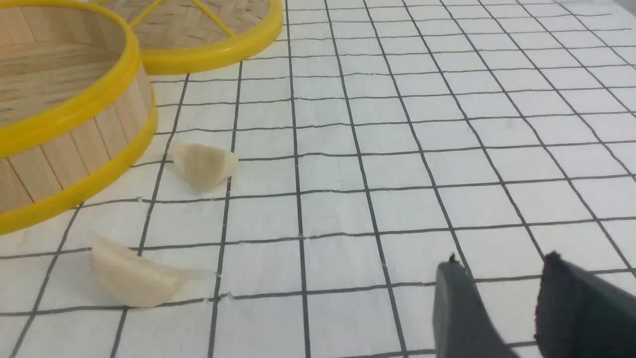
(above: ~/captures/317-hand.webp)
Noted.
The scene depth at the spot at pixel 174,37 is 43 centimetres.
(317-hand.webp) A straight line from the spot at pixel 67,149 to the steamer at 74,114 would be 2 centimetres long.
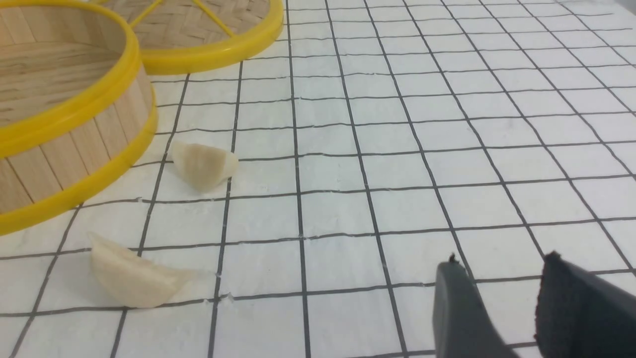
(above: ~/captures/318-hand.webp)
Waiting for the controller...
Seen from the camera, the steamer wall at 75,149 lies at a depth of 28 centimetres.
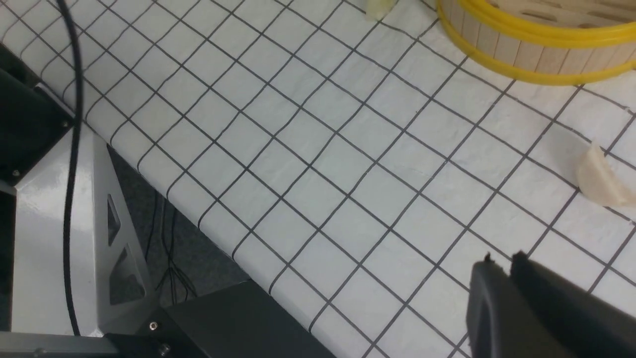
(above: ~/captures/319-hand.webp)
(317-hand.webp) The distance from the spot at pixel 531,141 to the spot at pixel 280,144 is 20 centimetres.
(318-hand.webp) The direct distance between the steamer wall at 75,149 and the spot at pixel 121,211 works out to 5 centimetres.
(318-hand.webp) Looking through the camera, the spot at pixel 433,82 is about 42 centimetres away.
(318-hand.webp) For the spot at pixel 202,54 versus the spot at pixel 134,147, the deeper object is the spot at pixel 202,54.
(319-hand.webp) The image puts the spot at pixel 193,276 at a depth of 123 centimetres.
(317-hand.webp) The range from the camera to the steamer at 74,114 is 28 centimetres.
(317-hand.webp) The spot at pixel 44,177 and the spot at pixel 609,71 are 48 centimetres apart.
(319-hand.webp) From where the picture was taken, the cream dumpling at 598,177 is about 34 centimetres away.
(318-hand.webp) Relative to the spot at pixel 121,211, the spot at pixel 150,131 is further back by 6 centimetres.
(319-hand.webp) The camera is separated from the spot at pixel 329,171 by 41 centimetres.
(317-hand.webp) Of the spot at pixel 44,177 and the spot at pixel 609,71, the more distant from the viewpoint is the spot at pixel 609,71.
